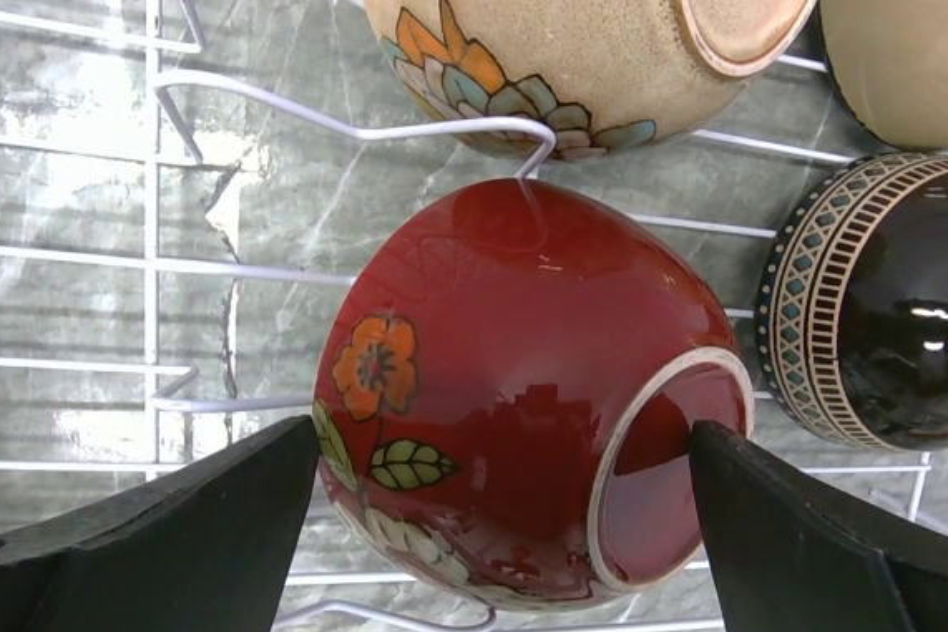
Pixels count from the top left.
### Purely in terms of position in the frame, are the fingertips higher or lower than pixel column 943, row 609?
higher

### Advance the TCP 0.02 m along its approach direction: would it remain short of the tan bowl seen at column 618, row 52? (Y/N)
Y

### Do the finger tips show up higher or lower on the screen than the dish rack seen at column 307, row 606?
higher

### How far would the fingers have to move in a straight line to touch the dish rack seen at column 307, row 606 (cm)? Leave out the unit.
14.4

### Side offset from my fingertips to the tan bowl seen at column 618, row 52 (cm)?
2.3 to the right

